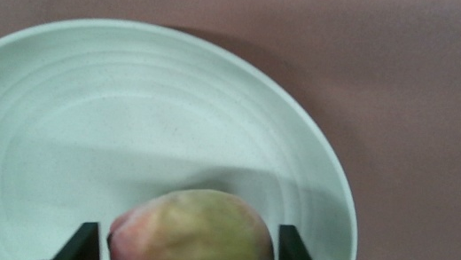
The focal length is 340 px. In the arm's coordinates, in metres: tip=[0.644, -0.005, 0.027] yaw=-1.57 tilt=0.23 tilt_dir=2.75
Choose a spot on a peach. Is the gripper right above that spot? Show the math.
Peach: pixel (192, 256)
Going straight down, the gripper lands at: (192, 235)
Gap right in the image ~ 0.004 m
Gap up in the image ~ 0.012 m (measured parallel to the ground, though from here the point appears below the landing spot)
Image right, in the arm's axes = (cos(yaw), sin(yaw)) = (cos(-1.57), sin(-1.57)) = (0.001, -1.000)
Image up, in the arm's axes = (-sin(yaw), cos(yaw)) = (1.000, 0.001)
Move = gap right * image right + gap up * image up = 0.004 * (0.001, -1.000) + 0.012 * (1.000, 0.001) = (0.012, -0.004) m
New position = tip + move = (0.644, -0.005) + (0.012, -0.004) = (0.656, -0.009) m
Length of the move = sqrt(0.012**2 + (-0.004)**2) = 0.013 m
Lined up (within 0.02 m)? 0.013 < 0.02, so yes
